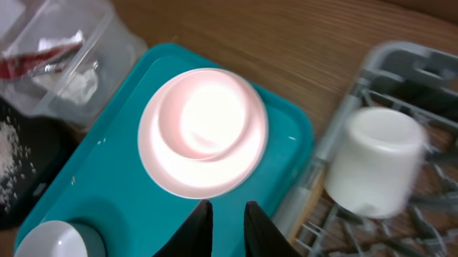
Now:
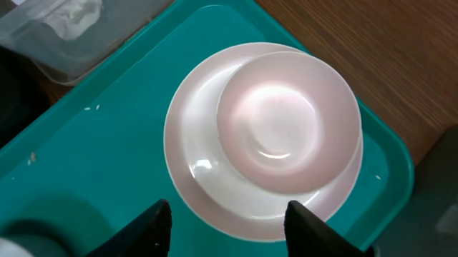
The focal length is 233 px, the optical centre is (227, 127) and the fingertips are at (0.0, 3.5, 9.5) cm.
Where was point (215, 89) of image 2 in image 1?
[158, 120]
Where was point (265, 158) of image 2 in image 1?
[208, 145]
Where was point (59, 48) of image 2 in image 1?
[79, 110]
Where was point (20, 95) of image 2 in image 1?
[61, 143]
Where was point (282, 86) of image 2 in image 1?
[197, 96]
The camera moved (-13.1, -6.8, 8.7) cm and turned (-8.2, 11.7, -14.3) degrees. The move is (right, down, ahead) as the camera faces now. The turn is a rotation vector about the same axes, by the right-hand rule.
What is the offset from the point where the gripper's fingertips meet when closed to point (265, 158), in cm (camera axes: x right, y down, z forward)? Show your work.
In image 1: (208, 145)
Lens distortion: small
Without the rotation = (208, 145) rotated by (8.2, -11.7, 14.3) degrees = (159, 100)
Shift in x = 159 − 265 = -106 px
Pixels from centre = 159 − 227 = -68 px
Depth = (focal length × move right − pixels from centre × move ahead) ÷ shift = (233 × (-13.1) − (-68) × 8.7) ÷ (-106) = (-3052.3 − (-591.6)) ÷ (-106) = -2460.7 ÷ (-106) = 23.2 cm
Right of the camera = (x − centre x) × depth ÷ focal length = (265 − 227) × 23.2 ÷ 233 = 3.8 cm
Down from the camera = (y − centre y) × depth ÷ focal length = (158 − 127) × 23.2 ÷ 233 = 3.1 cm
From the fingertips = (right, down, depth) − fingertips = (3.8, 3.1, 23.2) − (0.0, 3.5, 9.5) = (3.8, -0.4, 13.7) cm
Between the fingers? no
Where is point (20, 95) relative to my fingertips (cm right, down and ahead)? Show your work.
In image 1: (61, 143)
Lens distortion: small
Without the rotation = (61, 143) rotated by (8.2, -11.7, 14.3) degrees = (-21, 52)
Shift in y = 52 − 95 = -43 px
Pixels from centre = 52 − 127 = -75 px
Depth = (focal length × move down − pixels from centre × move ahead) ÷ shift = (233 × (-6.8) − (-75) × 8.7) ÷ (-43) = (-1584.4 − (-652.5)) ÷ (-43) = -931.9 ÷ (-43) = 21.7 cm
Right of the camera ≈ -19.5 cm
Down from the camera ≈ -3.0 cm
From the fingertips = (right, down, depth) − fingertips = (-19.5, -3.0, 21.7) − (0.0, 3.5, 9.5) = (-19.5, -6.5, 12.2) cm
Between the fingers? no
